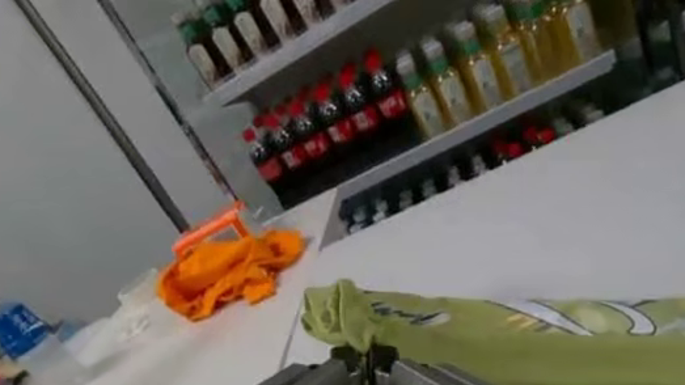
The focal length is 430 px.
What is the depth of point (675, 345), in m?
0.24
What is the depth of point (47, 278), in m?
2.13
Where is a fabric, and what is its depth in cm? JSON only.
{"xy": [227, 270], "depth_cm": 70.4}
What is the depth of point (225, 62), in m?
1.09
